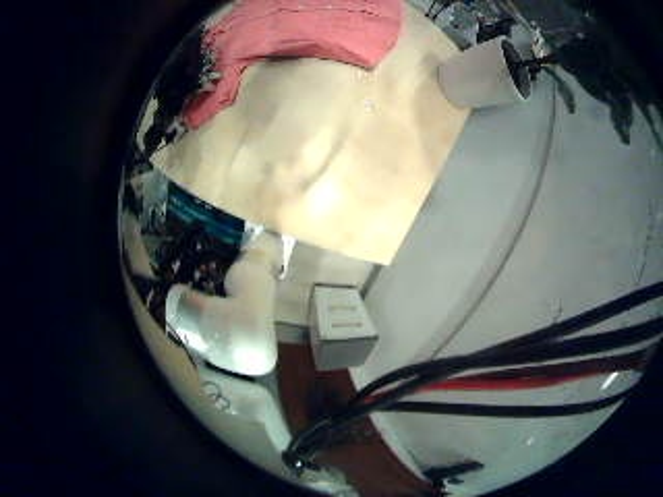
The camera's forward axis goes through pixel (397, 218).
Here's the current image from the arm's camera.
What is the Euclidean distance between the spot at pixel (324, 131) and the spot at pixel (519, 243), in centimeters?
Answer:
Around 79.9cm, point to point.
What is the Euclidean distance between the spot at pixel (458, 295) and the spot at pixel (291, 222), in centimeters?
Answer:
Around 78.1cm, point to point.
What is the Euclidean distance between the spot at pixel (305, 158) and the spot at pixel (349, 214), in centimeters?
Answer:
Around 16.3cm, point to point.
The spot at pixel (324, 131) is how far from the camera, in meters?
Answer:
The depth is 0.283m.
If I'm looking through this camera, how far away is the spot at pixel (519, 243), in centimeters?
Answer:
56.9cm from the camera.
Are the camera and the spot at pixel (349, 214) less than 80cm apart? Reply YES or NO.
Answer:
YES
